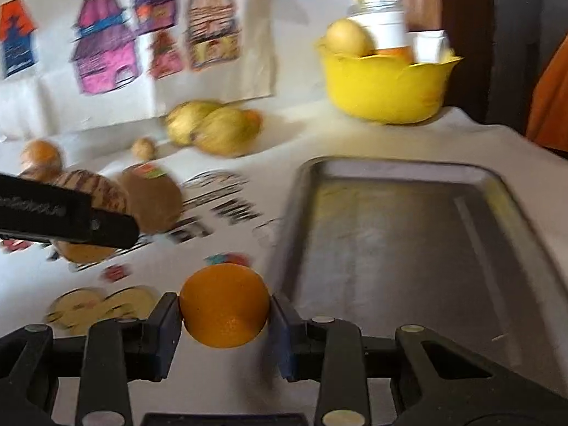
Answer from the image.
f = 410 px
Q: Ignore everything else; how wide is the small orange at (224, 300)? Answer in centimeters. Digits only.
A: 2.8
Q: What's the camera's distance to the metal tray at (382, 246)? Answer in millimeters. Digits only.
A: 288
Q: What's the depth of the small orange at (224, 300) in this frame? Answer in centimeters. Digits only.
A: 12.3
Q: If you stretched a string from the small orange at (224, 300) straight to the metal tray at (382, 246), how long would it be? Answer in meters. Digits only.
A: 0.202
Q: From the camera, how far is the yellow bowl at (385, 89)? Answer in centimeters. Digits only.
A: 46.7
